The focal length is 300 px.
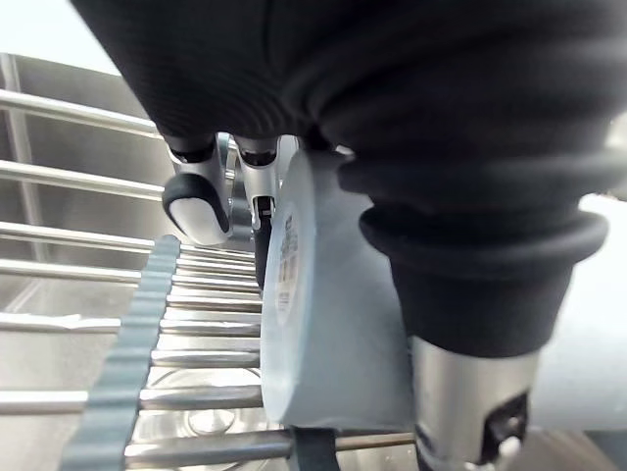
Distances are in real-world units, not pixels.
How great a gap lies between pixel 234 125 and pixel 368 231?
0.170 feet

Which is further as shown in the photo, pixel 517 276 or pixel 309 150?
pixel 309 150

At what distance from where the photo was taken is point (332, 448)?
0.097 metres

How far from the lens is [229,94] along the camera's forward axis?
0.071m

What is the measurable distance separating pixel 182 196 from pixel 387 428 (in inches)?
4.13

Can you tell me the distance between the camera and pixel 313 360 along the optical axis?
7.3 centimetres

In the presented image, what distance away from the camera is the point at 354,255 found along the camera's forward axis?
0.243 feet

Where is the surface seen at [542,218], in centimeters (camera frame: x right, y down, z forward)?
(3.9, -0.4, 5.3)

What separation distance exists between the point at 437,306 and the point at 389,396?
0.031m

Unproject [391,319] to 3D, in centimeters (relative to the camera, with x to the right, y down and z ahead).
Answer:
(1.8, 1.9, 7.5)

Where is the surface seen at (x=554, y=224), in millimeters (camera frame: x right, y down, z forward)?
(42, -3, 54)

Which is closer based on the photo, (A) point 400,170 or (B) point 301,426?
(A) point 400,170

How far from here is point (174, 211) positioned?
0.121 m

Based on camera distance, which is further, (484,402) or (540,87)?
(484,402)

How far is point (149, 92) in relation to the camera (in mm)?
76

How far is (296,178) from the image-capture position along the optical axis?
0.298ft

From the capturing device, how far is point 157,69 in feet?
0.218

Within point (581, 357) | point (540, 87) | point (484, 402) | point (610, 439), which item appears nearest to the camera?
point (540, 87)

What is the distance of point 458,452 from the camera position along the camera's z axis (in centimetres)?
7.0

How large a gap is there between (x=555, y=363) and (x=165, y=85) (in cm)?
12.7

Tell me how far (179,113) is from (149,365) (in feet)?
0.301

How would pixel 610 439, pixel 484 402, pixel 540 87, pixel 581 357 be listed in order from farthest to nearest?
pixel 610 439, pixel 581 357, pixel 484 402, pixel 540 87

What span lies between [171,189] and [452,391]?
0.372ft
